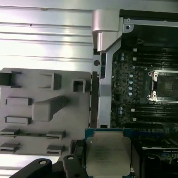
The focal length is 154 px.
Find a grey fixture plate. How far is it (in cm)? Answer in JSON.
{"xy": [26, 89], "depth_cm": 36.9}
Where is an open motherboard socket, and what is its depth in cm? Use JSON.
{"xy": [168, 85], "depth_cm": 36.0}
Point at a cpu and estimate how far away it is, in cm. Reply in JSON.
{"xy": [107, 154], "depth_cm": 14.1}
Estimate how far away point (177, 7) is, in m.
0.37
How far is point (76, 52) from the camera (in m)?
0.37
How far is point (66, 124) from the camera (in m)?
0.37
